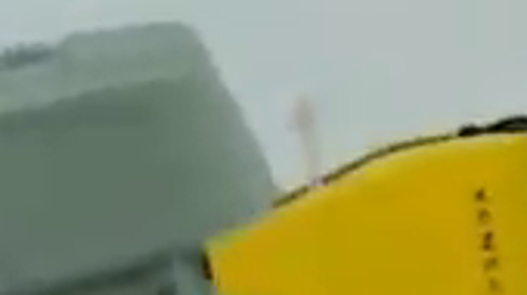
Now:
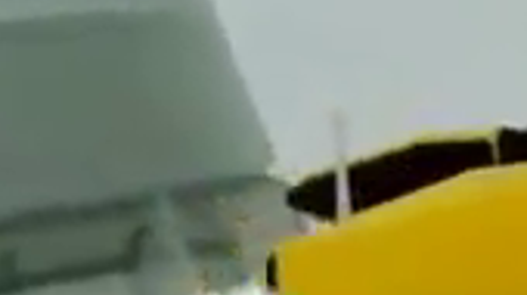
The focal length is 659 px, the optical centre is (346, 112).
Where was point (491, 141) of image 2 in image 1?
moved
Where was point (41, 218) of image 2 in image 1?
[59, 294]
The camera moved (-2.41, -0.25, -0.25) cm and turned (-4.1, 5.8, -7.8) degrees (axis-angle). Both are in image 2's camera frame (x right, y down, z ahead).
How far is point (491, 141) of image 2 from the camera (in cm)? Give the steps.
Match in image 1: it moved, so can't triangulate
Estimated depth ≈ 15.5 cm
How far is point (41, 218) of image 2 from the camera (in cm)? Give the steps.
Match in image 1: (59, 294)
Lens distortion: too large to triangulate
Estimated depth ≈ 19.8 cm
